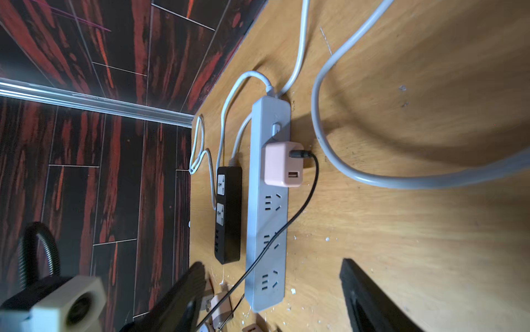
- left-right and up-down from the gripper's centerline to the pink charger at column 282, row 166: right: 0.013 metres; up: 0.009 metres
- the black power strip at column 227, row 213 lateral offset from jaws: left: 0.072 metres
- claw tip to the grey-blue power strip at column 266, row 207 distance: 0.110 metres
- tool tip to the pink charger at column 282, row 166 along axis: 0.092 metres
